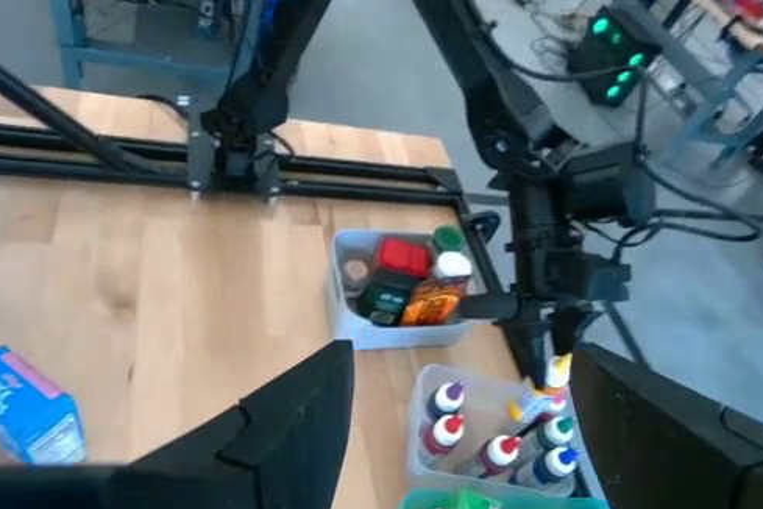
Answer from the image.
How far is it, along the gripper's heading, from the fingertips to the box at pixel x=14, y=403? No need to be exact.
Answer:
Roughly 22 centimeters.
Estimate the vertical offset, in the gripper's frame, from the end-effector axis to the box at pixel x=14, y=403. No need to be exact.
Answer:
Down by 16 centimeters.
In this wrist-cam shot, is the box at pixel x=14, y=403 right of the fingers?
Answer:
No.
